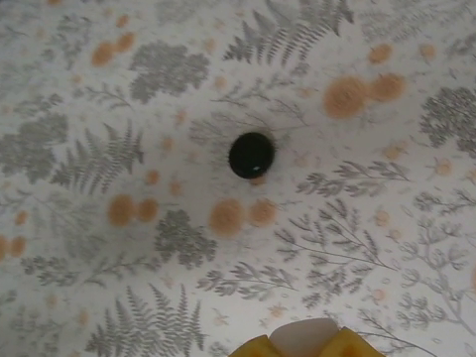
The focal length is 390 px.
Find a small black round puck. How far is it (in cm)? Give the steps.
Position in the image: (252, 153)
Endpoints: (251, 132), (251, 178)
Size in pixels = 178 - 132 = 46 px
Physical size ≈ 4.8 cm
Distance = focal length × physical size / size in pixels = 390 × 4.8 / 46 = 40.7 cm
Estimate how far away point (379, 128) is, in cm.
36.9
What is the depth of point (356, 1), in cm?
41.0
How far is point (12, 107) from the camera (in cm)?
58.7
